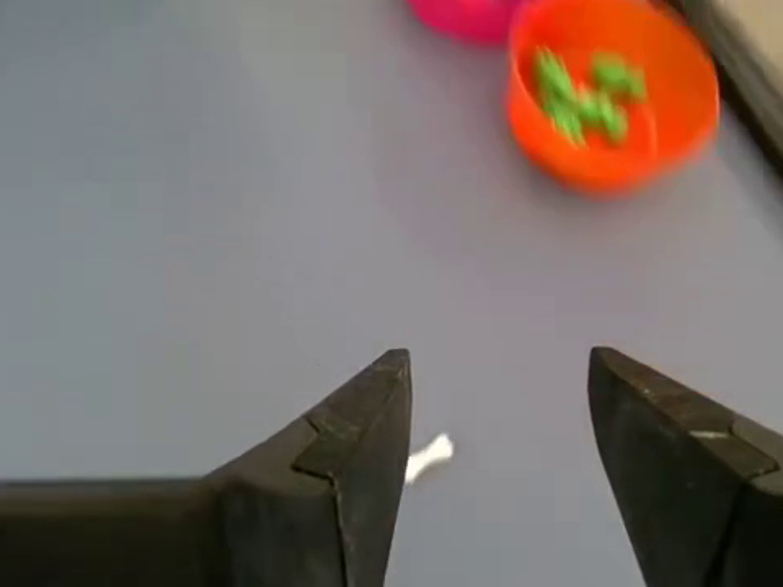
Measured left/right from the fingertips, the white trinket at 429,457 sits 1.9 cm to the left.
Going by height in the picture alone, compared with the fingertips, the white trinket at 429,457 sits lower.
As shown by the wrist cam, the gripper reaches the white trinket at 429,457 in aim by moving down.
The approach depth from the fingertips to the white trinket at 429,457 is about 10.1 cm.
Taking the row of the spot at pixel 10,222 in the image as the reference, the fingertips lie below it.
